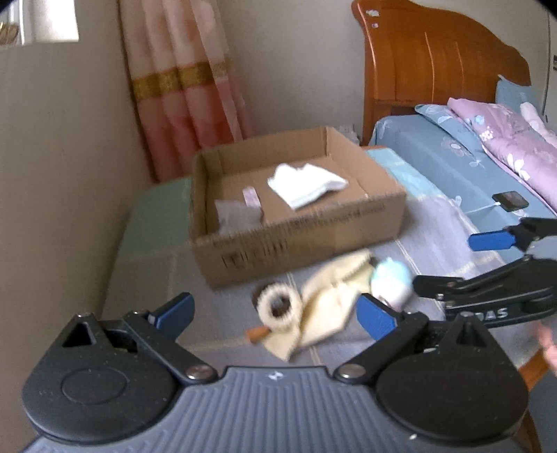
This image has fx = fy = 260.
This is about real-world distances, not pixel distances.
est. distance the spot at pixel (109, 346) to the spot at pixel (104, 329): 2.0 centimetres
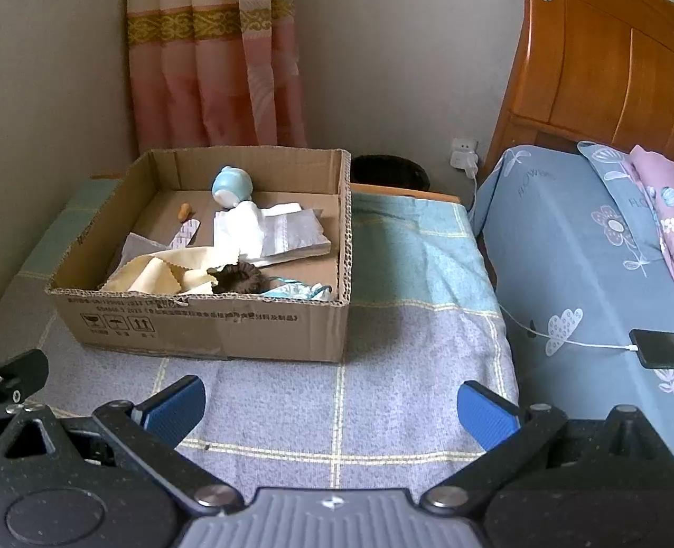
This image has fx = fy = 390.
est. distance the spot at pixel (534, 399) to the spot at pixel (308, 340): 66.0 centimetres
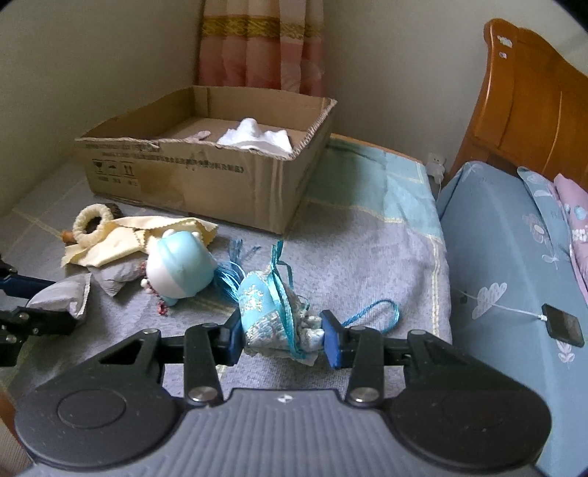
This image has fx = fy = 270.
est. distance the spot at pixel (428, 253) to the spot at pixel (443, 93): 98.3 centimetres
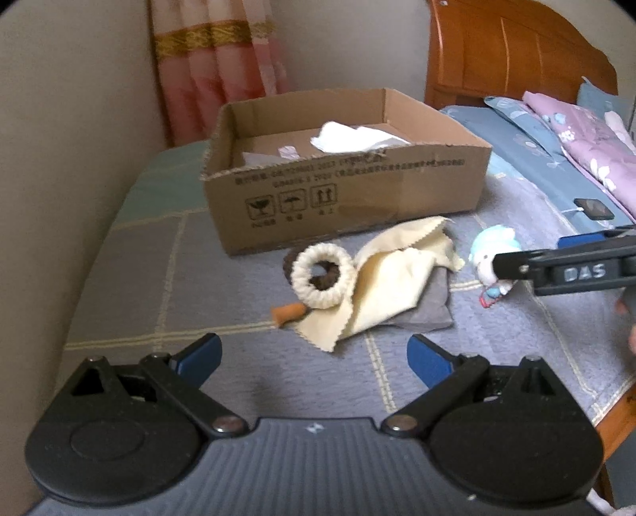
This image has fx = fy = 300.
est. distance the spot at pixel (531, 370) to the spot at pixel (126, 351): 24.2 centimetres
